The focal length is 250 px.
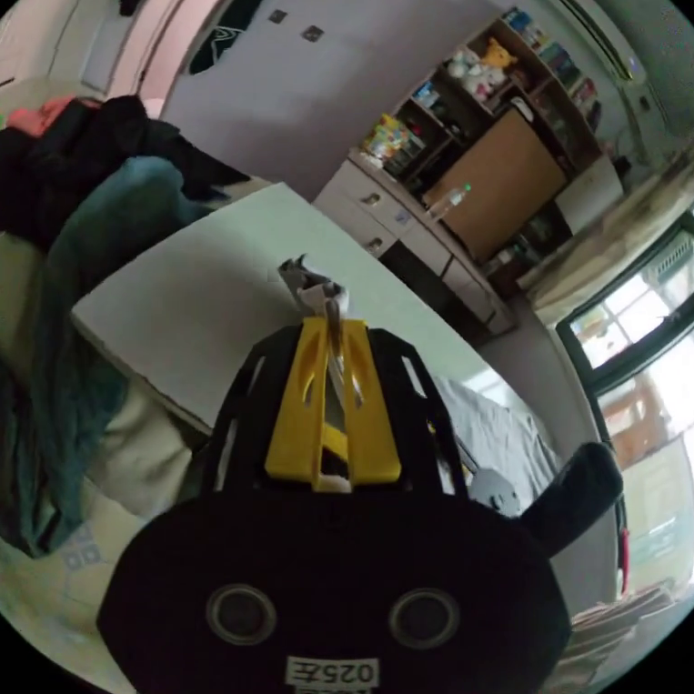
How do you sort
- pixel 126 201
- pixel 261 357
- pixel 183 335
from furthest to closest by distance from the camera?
pixel 126 201 → pixel 183 335 → pixel 261 357

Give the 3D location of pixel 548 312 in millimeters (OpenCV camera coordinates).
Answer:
(1039, -151, 1070)

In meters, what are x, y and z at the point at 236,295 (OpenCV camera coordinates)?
(-0.118, -0.053, 0.253)

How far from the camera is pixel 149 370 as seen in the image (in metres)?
0.166

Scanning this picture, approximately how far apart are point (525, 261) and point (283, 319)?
58.37 inches

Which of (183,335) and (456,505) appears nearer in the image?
(456,505)

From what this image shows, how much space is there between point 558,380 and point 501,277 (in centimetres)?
66.0

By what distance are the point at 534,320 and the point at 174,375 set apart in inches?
65.41

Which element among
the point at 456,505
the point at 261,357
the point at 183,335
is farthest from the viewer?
the point at 183,335

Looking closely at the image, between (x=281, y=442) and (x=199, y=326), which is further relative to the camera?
(x=199, y=326)

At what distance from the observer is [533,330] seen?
4.088 feet

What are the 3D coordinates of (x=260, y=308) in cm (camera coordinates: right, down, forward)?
(-9.4, -4.0, 26.6)

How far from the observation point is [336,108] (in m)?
1.023

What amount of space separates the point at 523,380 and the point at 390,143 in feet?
4.653

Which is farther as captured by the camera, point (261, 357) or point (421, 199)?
point (421, 199)

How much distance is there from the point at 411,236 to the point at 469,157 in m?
0.521

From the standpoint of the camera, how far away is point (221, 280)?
9.71 inches

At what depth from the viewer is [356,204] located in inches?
42.01

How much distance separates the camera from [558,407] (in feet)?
3.098

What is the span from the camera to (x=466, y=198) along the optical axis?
3.508ft

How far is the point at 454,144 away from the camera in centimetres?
97.2

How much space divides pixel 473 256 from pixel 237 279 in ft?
4.503

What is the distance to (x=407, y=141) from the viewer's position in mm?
1039
